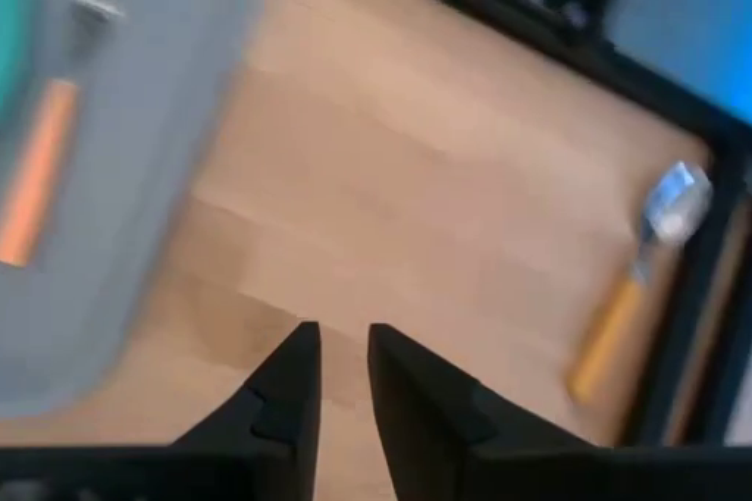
Does a 40 millimetres opening suffice to grasp the orange handle located at (30, 197) across its width? Write 1 for yes and 0 for no.
Answer: 1
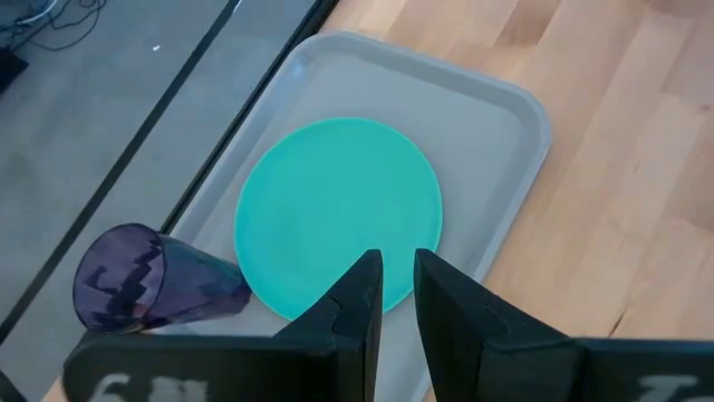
Does a 50 millimetres opening suffice to grasp the purple cup across its width? Write 1 for yes and 0 for no.
Answer: 0
